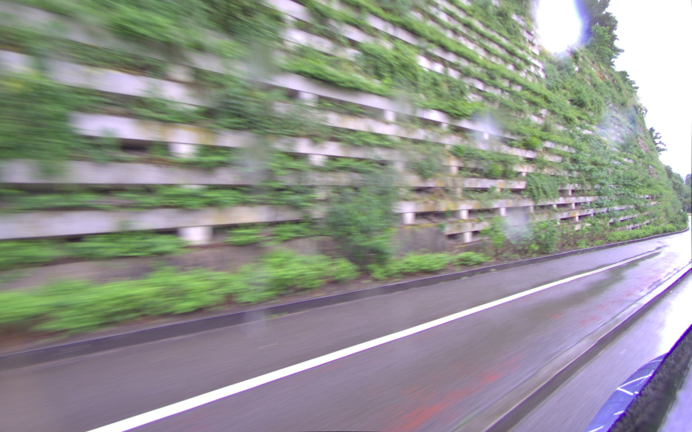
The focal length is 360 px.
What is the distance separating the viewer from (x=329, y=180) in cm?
672

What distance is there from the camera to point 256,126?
19.4 ft

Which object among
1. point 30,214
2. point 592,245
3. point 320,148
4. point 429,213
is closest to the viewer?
point 30,214

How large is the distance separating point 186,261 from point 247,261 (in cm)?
87

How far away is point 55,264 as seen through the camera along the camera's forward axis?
394cm

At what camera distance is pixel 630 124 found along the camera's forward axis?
33897 millimetres

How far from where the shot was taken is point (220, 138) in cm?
554

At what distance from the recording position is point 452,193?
9622 mm

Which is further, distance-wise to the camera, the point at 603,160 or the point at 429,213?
the point at 603,160

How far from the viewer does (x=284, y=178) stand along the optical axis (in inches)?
242

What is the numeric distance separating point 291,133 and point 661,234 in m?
24.4

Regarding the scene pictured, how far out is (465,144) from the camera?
33.4 feet

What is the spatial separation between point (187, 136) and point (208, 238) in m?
1.46

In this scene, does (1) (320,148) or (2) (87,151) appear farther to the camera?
(1) (320,148)

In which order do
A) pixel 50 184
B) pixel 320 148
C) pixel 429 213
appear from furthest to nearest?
pixel 429 213 → pixel 320 148 → pixel 50 184

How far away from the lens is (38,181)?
4034 millimetres

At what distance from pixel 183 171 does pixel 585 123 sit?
71.7 ft

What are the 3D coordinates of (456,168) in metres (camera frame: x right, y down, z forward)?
(3.22, -1.16, 9.97)

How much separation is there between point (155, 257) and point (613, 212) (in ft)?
72.1

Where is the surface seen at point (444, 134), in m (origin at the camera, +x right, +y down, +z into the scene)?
(2.81, -2.01, 9.72)

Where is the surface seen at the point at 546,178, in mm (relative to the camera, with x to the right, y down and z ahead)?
(7764, -1210, 13532)

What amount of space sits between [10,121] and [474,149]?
9.76m
